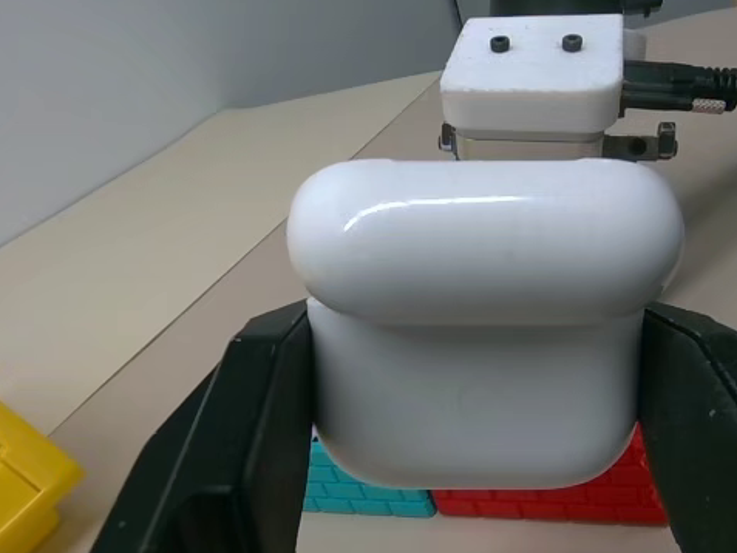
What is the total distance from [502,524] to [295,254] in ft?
0.465

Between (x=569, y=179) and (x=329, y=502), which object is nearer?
(x=569, y=179)

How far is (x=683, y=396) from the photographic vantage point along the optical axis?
7.5cm

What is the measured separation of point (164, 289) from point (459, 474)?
37.3 cm

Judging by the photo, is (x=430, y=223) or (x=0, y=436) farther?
(x=0, y=436)

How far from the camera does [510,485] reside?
0.299ft

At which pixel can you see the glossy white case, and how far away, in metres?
(485, 325), 0.085 metres

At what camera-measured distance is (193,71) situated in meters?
0.902

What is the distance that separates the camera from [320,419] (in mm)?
93

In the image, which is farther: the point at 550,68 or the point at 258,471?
the point at 550,68

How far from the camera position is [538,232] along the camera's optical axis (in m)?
0.072

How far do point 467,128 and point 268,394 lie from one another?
11.3 cm

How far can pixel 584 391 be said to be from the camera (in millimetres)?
85

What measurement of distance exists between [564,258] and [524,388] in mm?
23

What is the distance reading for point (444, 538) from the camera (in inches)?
7.30

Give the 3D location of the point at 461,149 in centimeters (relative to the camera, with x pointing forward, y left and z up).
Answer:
(17.4, -2.7, 3.7)

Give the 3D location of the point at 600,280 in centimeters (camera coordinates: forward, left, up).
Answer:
(7.1, -2.8, 0.0)

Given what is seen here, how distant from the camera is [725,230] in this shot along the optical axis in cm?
27.0
